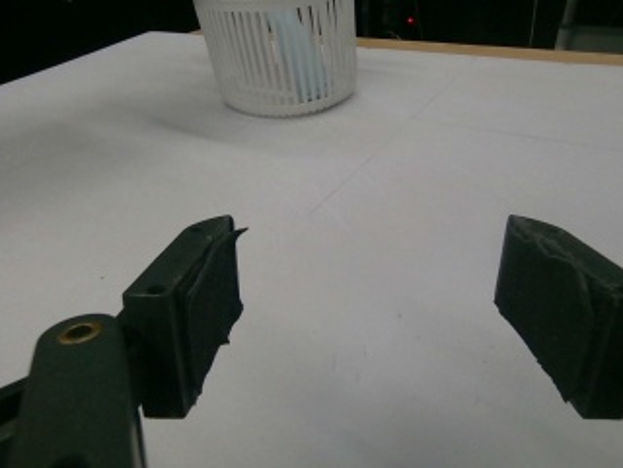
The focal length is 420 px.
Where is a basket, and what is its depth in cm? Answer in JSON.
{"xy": [277, 59], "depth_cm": 30.3}
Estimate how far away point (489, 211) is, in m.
0.22
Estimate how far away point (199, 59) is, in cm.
49.4
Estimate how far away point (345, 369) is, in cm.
16.0
